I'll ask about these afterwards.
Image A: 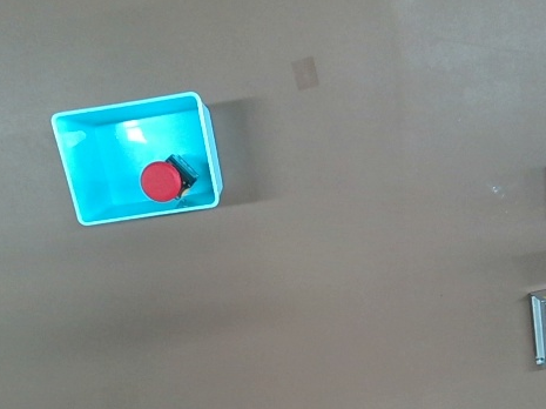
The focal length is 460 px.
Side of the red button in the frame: left.
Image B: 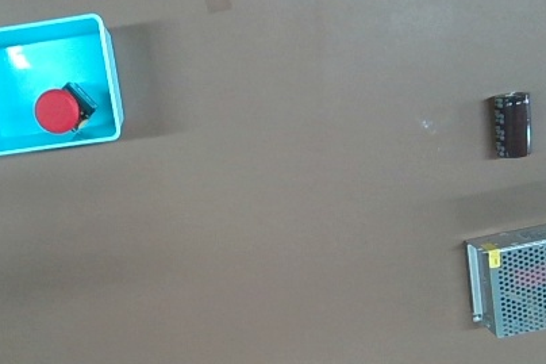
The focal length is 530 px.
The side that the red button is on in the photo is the left.
